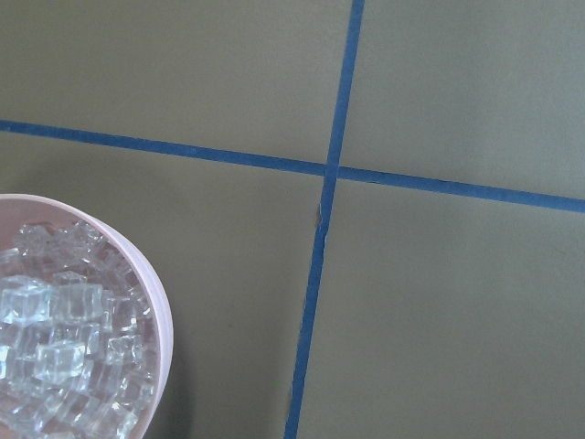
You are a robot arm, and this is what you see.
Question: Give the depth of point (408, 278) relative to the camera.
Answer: 34.1cm

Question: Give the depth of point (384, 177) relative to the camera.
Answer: 34.6cm

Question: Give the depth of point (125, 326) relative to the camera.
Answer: 30.7cm

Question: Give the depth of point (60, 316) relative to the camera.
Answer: 30.1cm

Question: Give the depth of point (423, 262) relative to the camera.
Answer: 34.0cm

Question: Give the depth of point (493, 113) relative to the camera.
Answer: 34.1cm

